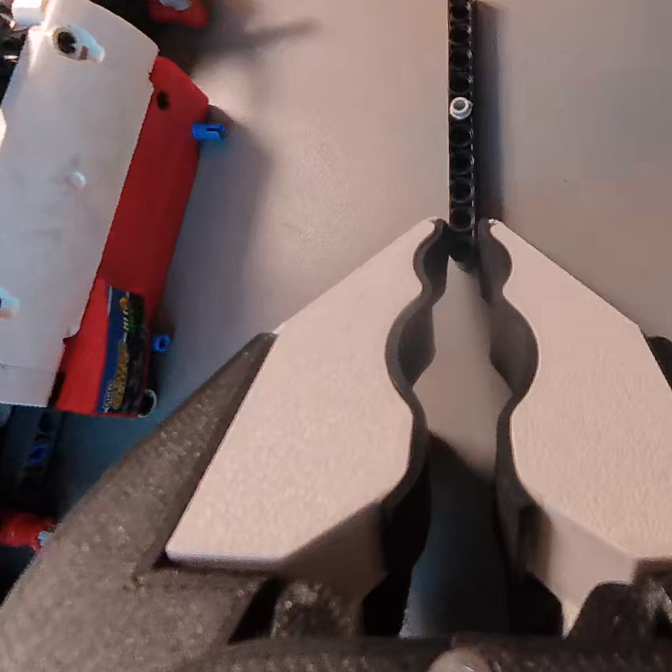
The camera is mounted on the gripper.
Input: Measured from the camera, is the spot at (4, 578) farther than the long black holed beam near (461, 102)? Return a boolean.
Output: True
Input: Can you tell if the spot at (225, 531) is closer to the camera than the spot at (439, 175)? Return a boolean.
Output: True
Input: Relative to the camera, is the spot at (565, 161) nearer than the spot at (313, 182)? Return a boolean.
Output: True
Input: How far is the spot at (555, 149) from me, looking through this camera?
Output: Approx. 5.8 inches.
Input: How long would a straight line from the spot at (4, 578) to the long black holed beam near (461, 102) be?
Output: Approx. 6.8 inches.
